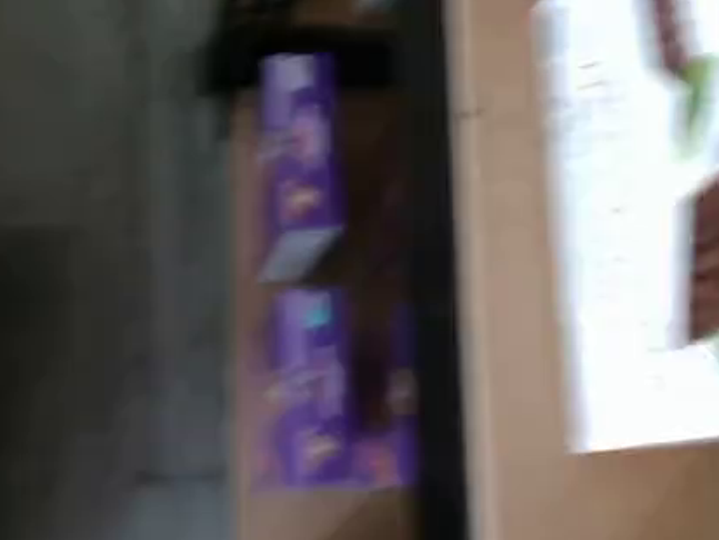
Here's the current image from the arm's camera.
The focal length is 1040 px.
<question>Which is farther away in this picture, the surface at [636, 101] or the surface at [406, 124]?</question>
<answer>surface at [406, 124]</answer>
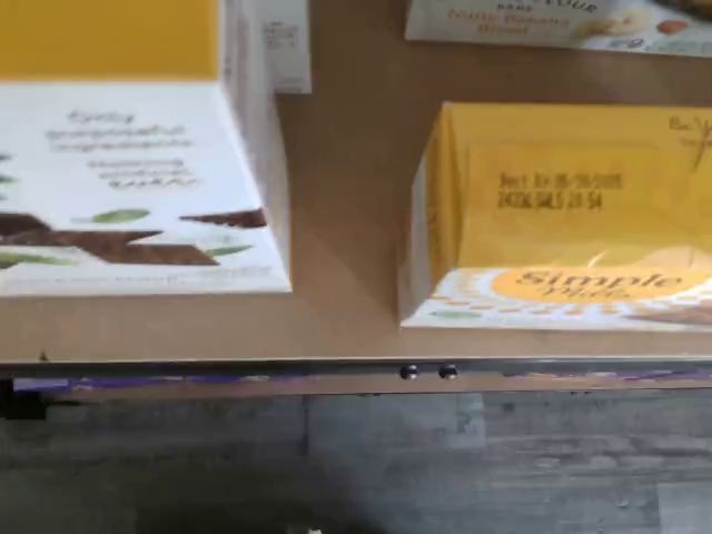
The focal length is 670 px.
<question>Which is farther away in this picture, the surface at [362, 416] or the surface at [513, 137]?</question>
<answer>surface at [362, 416]</answer>
